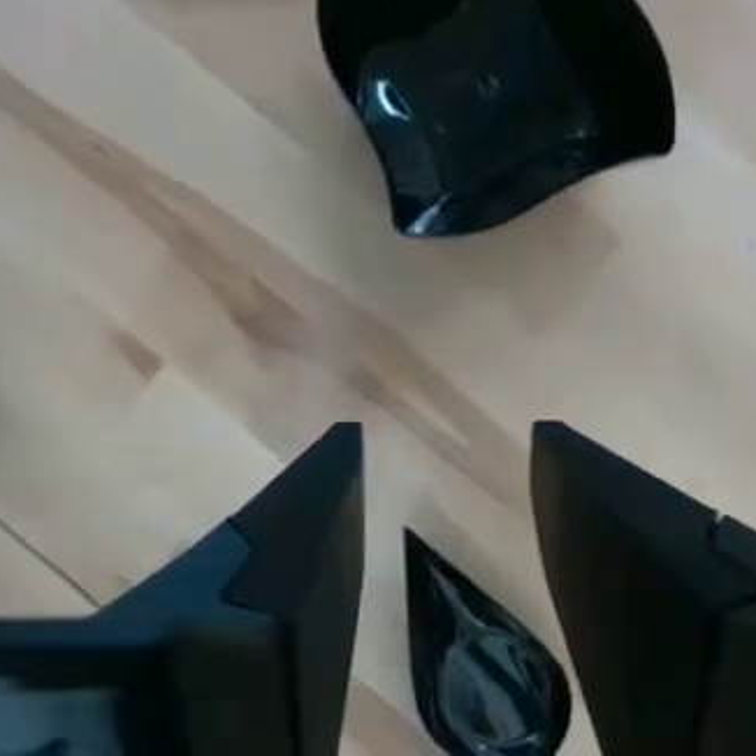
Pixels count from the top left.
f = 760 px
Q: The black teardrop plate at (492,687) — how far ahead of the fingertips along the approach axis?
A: about 9.5 centimeters
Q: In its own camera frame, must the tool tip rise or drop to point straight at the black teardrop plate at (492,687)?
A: down
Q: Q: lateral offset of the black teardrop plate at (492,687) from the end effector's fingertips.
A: right: 2.2 centimeters
